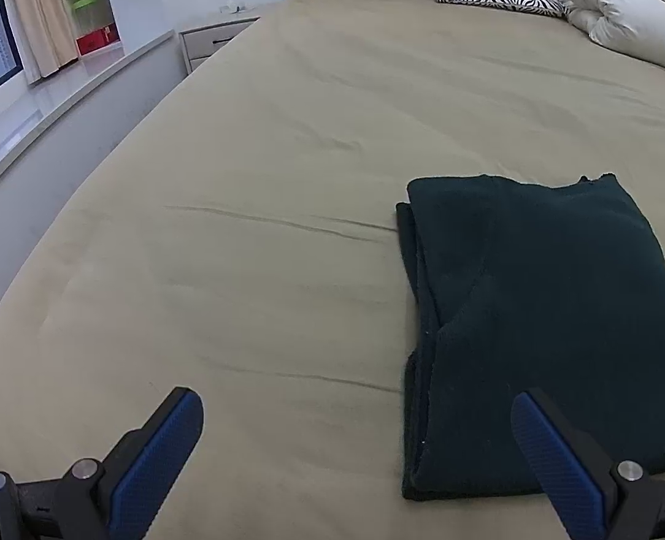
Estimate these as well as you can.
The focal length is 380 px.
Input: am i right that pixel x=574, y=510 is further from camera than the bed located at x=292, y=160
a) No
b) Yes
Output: a) No
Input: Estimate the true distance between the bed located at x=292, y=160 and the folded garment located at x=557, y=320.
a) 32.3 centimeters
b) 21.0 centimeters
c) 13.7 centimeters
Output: a) 32.3 centimeters
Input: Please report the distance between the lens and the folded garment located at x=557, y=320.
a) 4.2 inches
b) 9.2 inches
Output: b) 9.2 inches
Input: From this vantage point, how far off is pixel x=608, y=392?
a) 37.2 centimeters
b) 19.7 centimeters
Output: b) 19.7 centimeters
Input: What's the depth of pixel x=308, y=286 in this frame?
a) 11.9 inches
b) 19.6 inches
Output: a) 11.9 inches
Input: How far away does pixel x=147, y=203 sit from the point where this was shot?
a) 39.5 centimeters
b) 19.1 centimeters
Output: a) 39.5 centimeters
